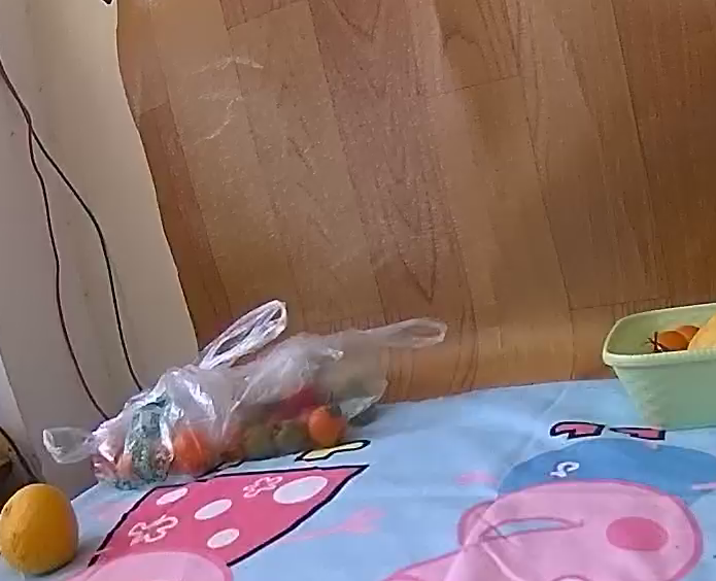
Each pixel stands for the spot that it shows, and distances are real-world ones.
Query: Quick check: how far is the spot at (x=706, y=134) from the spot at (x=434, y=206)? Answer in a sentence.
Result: My estimate is 23.4 cm.
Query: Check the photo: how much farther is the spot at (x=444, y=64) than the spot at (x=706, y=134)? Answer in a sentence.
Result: The spot at (x=444, y=64) sits 8.6 cm further back.
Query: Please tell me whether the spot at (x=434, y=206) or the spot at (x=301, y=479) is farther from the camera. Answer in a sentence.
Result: The spot at (x=434, y=206) sits farther back.
